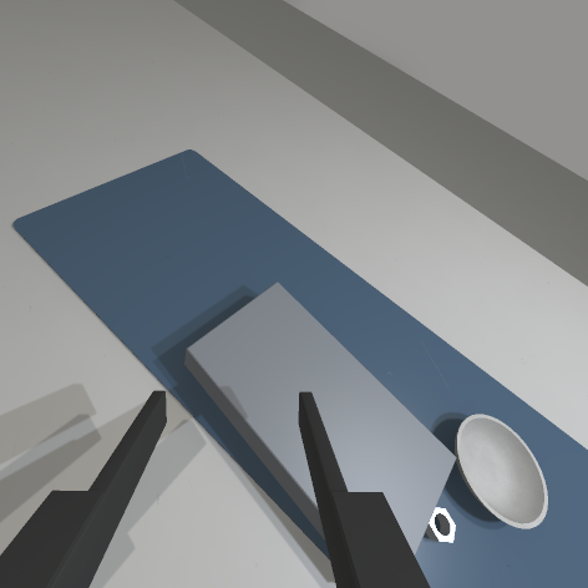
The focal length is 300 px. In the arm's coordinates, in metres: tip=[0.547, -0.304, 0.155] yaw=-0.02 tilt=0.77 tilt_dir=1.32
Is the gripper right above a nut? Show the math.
Nut: pixel (445, 525)
Spot straight below the gripper: (216, 426)
Error right in the image ~ 0.174 m
Error up in the image ~ -0.060 m
Image right, in the arm's axes = (cos(yaw), sin(yaw)) = (cos(-0.02), sin(-0.02)) = (1.000, -0.020)
Image up, in the arm's axes = (-sin(yaw), cos(yaw)) = (0.020, 1.000)
Move = error right * image right + error up * image up = 0.174 * (1.000, -0.020) + (-0.060) * (0.020, 1.000) = (0.173, -0.063) m
Target = tip + move = (0.547, -0.304) + (0.173, -0.063) = (0.720, -0.367) m
Distance to move = sqrt(0.173**2 + (-0.063)**2) = 0.184 m
Lined up (within 0.02 m)? 0.184 >= 0.02, so no
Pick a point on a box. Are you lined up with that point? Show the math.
Box: pixel (348, 398)
Spot straight below the gripper: (216, 426)
Error right in the image ~ 0.094 m
Error up in the image ~ 0.018 m
Image right, in the arm's axes = (cos(yaw), sin(yaw)) = (cos(-0.02), sin(-0.02)) = (1.000, -0.020)
Image up, in the arm's axes = (-sin(yaw), cos(yaw)) = (0.020, 1.000)
Move = error right * image right + error up * image up = 0.094 * (1.000, -0.020) + 0.018 * (0.020, 1.000) = (0.094, 0.016) m
Target = tip + move = (0.547, -0.304) + (0.094, 0.016) = (0.641, -0.288) m
Distance to move = sqrt(0.094**2 + 0.016**2) = 0.095 m
Lined up (within 0.02 m)? 0.095 >= 0.02, so no
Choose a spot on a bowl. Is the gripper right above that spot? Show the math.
Bowl: pixel (501, 471)
Spot straight below the gripper: (216, 426)
Error right in the image ~ 0.247 m
Error up in the image ~ -0.025 m
Image right, in the arm's axes = (cos(yaw), sin(yaw)) = (cos(-0.02), sin(-0.02)) = (1.000, -0.020)
Image up, in the arm's axes = (-sin(yaw), cos(yaw)) = (0.020, 1.000)
Move = error right * image right + error up * image up = 0.247 * (1.000, -0.020) + (-0.025) * (0.020, 1.000) = (0.246, -0.030) m
Target = tip + move = (0.547, -0.304) + (0.246, -0.030) = (0.793, -0.334) m
Distance to move = sqrt(0.246**2 + (-0.030)**2) = 0.248 m
Lined up (within 0.02 m)? 0.248 >= 0.02, so no
